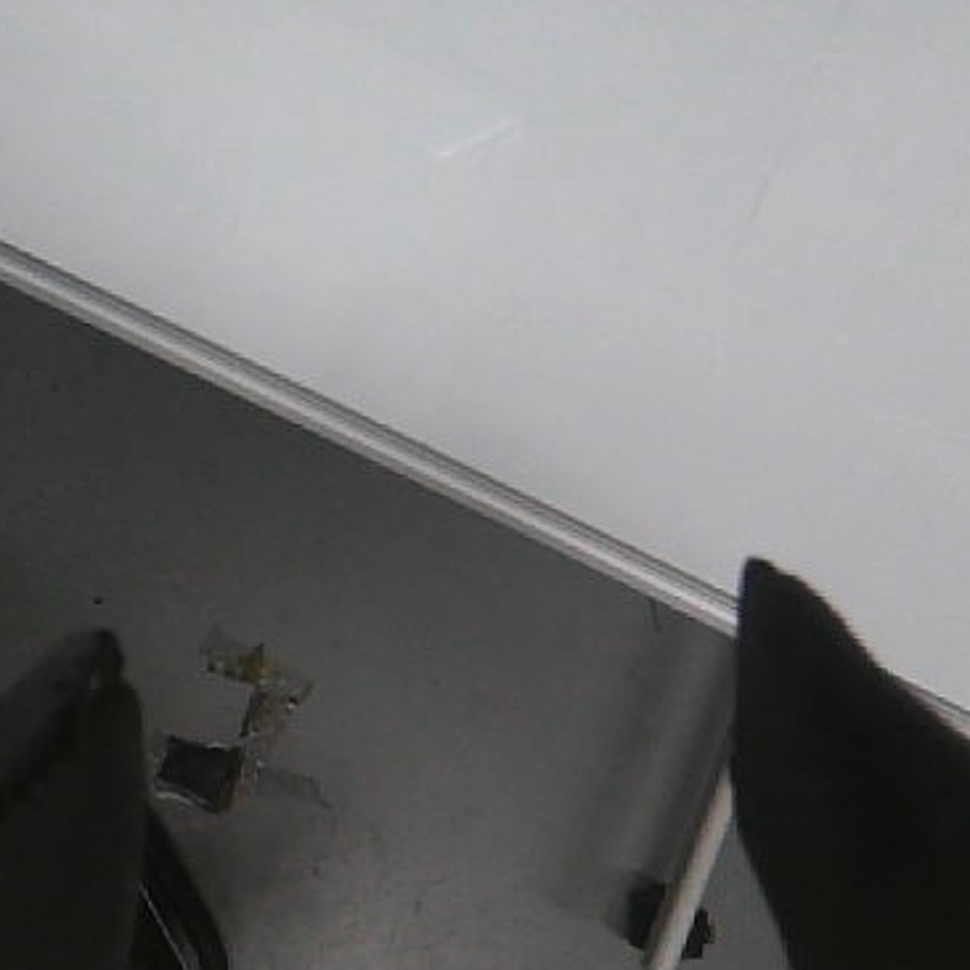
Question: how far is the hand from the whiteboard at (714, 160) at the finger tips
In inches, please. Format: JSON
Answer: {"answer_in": 10.8}

